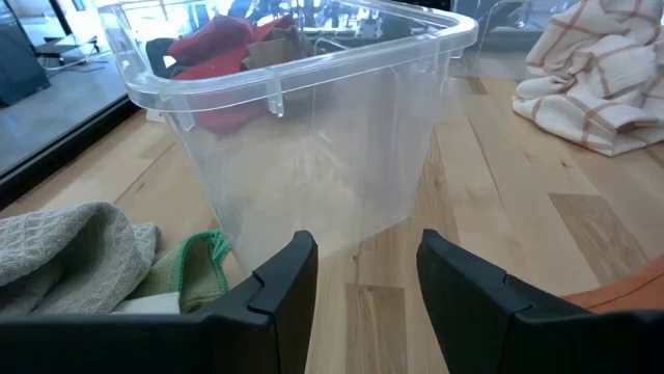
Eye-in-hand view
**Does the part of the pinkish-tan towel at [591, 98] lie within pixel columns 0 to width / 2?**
no

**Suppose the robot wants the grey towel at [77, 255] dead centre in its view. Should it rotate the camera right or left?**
left

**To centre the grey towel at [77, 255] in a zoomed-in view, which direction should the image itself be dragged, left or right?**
right

